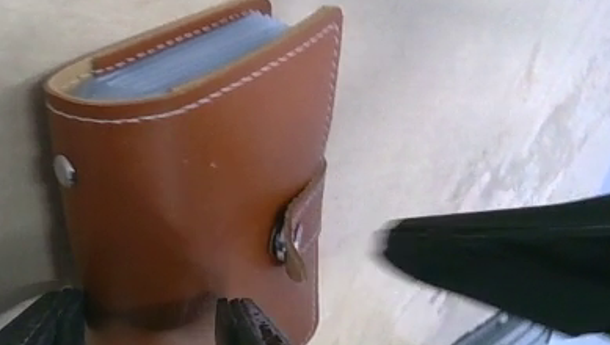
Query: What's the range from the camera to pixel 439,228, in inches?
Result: 6.6 inches
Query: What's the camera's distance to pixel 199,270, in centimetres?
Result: 14.3 centimetres
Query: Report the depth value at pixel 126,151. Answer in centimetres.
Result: 12.1 centimetres
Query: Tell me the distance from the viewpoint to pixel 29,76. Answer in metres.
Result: 0.124 metres
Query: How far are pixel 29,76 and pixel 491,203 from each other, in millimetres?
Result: 347 millimetres
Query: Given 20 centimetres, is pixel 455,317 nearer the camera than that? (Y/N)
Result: N
